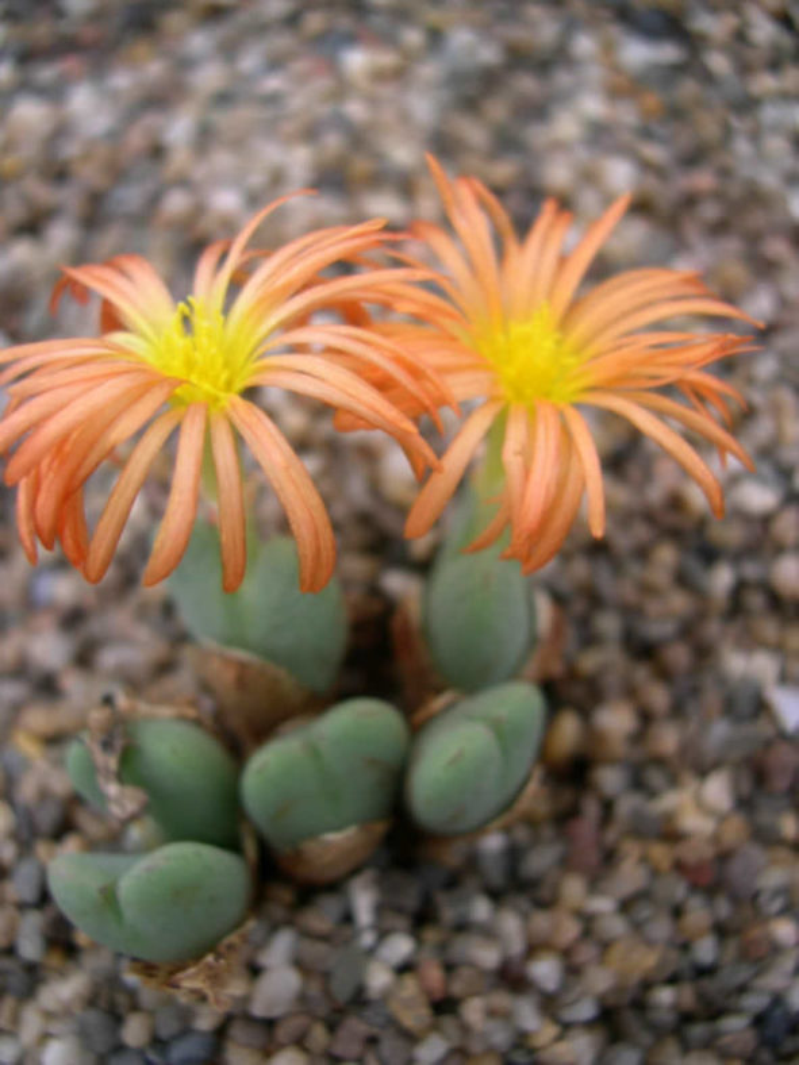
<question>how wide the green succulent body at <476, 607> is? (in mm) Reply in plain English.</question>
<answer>Around 8 millimeters across.</answer>
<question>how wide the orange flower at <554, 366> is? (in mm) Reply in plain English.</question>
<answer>Around 31 millimeters across.</answer>
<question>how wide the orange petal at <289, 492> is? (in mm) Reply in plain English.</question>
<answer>Around 2 millimeters across.</answer>
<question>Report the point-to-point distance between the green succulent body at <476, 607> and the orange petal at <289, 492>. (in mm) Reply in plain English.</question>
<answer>Looks like 27 millimeters.</answer>
